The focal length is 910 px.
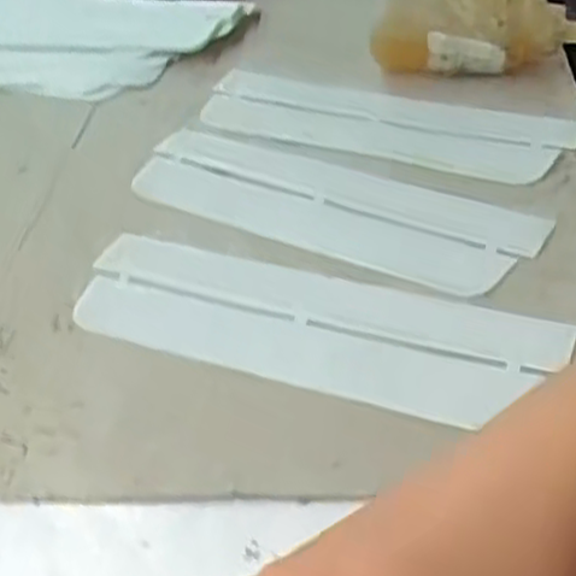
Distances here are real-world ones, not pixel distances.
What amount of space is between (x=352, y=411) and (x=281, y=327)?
62mm

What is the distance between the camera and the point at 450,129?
0.523 meters

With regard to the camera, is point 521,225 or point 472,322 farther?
point 521,225

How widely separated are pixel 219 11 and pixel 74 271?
278 mm

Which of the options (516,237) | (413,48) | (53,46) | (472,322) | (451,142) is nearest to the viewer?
(472,322)

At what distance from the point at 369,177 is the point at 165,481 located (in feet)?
0.707

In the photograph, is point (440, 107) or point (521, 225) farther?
point (440, 107)

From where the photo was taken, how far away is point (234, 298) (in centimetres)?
43.0

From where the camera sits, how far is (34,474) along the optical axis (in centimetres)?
35.8

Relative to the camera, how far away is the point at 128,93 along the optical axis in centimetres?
58.9

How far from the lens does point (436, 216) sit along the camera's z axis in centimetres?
45.7

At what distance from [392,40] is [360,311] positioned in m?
0.226

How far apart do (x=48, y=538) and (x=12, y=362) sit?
100 millimetres

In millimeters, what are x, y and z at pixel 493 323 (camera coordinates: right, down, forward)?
(89, 15, 394)

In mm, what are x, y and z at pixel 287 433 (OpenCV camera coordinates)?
(0, 58, 363)

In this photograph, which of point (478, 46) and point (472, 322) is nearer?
point (472, 322)

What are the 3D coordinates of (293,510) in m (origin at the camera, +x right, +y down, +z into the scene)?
(0.002, 0.081, 0.333)

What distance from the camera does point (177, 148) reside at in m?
0.533

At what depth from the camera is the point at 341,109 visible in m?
0.551

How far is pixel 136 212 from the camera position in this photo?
48.7cm

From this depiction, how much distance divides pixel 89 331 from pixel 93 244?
0.203ft

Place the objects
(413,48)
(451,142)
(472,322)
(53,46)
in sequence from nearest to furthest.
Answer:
(472,322), (451,142), (413,48), (53,46)

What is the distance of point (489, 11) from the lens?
1.767 ft
